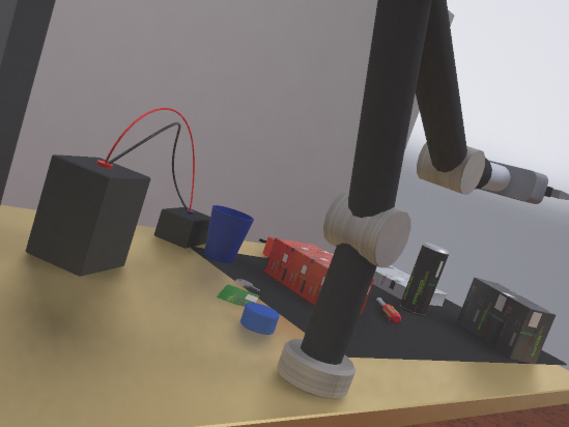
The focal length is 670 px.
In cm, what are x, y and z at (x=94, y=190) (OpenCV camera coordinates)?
(-23.9, -2.9, 84.6)

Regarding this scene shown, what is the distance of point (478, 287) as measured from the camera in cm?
130.0

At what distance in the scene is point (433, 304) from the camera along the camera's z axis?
1425 mm

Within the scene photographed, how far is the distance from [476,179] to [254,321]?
0.375 m

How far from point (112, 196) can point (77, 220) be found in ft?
0.176

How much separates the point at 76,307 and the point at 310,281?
456mm

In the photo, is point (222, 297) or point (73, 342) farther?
point (222, 297)

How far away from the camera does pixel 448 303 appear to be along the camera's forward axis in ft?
4.925

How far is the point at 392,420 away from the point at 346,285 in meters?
0.184

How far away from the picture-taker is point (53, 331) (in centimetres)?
67.5

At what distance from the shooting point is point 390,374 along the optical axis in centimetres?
89.1

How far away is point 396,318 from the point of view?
1.153 meters

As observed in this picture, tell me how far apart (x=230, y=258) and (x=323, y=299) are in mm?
457

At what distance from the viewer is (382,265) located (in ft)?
2.391

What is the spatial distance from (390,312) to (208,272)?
0.327 metres

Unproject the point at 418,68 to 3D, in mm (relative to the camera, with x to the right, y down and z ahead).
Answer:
(132, -143, 665)

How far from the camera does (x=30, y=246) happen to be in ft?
2.878

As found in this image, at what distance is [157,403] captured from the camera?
1.966 ft

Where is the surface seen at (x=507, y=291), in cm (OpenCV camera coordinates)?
(42.3, 14.9, 127.4)
